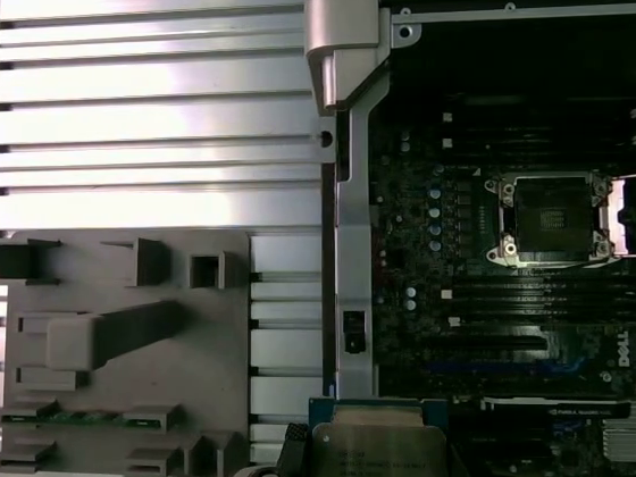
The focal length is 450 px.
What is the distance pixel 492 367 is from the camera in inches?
13.58

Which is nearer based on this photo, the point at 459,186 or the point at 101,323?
the point at 101,323

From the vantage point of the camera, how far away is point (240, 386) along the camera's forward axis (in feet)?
1.226

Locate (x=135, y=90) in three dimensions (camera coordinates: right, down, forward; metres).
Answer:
(-0.165, -0.134, 0.403)

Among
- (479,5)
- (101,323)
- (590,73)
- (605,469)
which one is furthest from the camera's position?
(605,469)

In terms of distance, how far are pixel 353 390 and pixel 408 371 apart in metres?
0.156

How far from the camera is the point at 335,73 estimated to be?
0.220 meters

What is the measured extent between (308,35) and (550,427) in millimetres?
325

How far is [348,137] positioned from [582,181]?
22.2cm

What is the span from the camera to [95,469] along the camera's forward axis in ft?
1.235

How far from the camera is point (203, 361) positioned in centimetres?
37.7

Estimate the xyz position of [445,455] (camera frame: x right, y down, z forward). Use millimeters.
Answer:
(36, 62, 127)

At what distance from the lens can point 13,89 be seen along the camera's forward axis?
41.3 centimetres

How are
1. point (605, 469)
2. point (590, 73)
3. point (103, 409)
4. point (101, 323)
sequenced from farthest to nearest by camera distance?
point (103, 409)
point (605, 469)
point (590, 73)
point (101, 323)

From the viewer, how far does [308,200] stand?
0.385 meters

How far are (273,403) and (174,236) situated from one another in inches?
6.50

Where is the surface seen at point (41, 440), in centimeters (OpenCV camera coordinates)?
(-23.9, 17.4, 38.1)

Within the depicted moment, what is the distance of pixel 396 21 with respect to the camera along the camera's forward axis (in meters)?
0.218

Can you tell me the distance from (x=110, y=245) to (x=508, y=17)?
343mm

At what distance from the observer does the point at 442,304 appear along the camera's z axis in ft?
1.144

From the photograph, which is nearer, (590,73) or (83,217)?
(590,73)

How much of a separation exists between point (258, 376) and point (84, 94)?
0.299m

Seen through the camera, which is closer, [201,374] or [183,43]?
[201,374]
